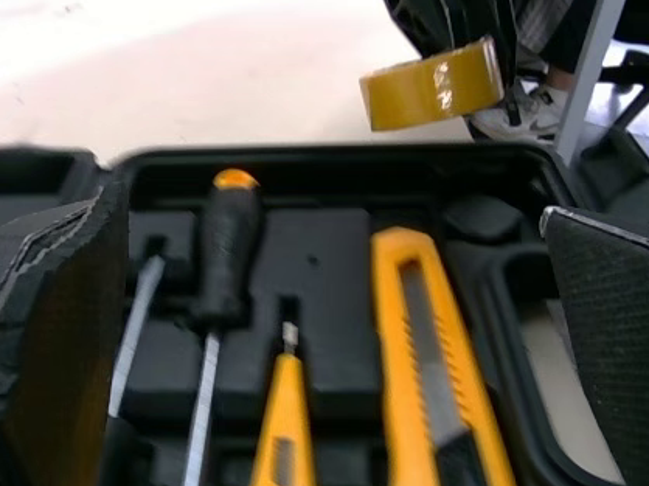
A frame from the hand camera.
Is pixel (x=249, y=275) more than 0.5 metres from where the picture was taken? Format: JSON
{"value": false}
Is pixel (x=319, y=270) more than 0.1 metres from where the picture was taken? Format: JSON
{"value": true}
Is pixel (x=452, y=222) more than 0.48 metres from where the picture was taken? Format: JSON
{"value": false}
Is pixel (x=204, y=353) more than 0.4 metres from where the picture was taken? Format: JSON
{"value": false}
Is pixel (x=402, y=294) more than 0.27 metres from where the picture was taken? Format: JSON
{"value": false}
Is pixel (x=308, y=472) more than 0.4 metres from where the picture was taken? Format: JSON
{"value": false}
